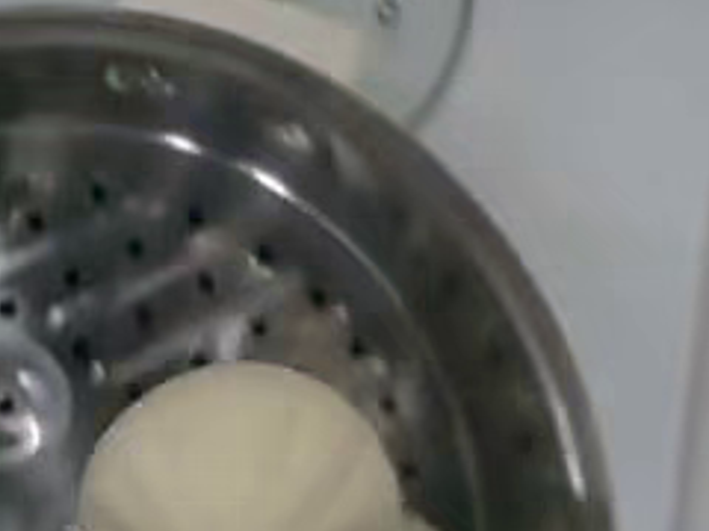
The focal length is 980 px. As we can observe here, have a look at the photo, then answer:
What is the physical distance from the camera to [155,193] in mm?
339

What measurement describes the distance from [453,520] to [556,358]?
0.068 metres

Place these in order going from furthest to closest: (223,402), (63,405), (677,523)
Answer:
1. (677,523)
2. (63,405)
3. (223,402)

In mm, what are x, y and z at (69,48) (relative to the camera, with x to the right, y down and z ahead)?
(-83, -63, 279)

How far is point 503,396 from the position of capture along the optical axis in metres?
0.312

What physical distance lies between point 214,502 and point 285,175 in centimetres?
13.9

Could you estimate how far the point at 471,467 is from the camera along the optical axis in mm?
322

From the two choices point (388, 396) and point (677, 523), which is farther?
point (677, 523)

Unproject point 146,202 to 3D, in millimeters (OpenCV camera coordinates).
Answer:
(-74, -22, 339)

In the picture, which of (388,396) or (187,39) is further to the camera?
(388,396)

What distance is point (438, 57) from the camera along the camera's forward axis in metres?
0.557

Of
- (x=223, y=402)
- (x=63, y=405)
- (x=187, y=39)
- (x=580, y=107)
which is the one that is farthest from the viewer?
(x=580, y=107)

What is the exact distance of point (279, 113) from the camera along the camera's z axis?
0.977 ft

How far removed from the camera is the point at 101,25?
27.9 cm

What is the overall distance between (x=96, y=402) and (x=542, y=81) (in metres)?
0.357

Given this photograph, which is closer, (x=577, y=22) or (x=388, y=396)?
(x=388, y=396)

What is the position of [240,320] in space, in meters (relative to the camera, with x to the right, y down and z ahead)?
(-0.040, 0.019, 0.339)

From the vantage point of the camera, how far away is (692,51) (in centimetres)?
61.8

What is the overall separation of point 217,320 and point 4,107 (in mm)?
100

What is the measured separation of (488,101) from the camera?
566 millimetres

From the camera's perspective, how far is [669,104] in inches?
23.74

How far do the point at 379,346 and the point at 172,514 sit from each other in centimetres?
13.6

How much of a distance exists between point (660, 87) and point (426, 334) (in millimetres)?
336
